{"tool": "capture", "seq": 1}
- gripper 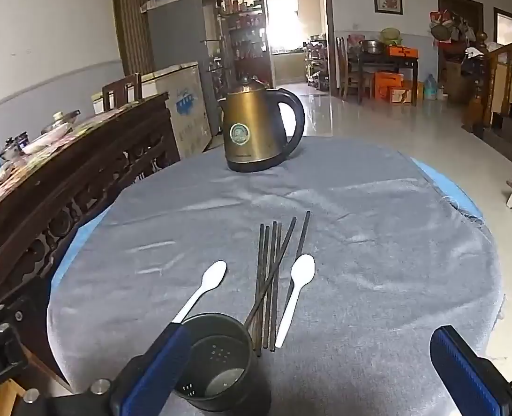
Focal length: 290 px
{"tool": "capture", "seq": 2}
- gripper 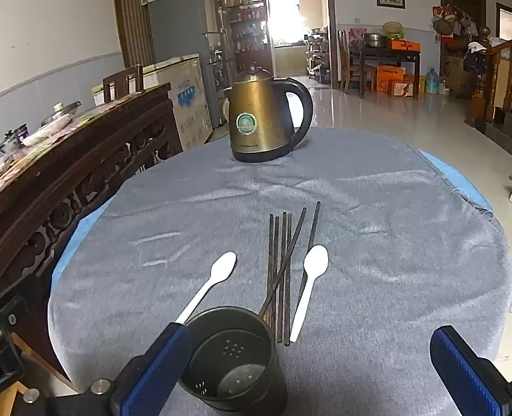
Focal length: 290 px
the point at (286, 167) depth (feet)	2.0
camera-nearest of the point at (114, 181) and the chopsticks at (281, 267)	chopsticks at (281, 267)
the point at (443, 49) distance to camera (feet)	11.5
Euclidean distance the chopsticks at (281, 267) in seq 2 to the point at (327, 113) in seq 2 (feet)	9.8
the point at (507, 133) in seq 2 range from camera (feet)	6.4
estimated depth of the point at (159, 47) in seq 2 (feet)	8.7
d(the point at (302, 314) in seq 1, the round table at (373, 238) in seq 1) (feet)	0.6
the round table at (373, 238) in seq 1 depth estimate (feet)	1.4
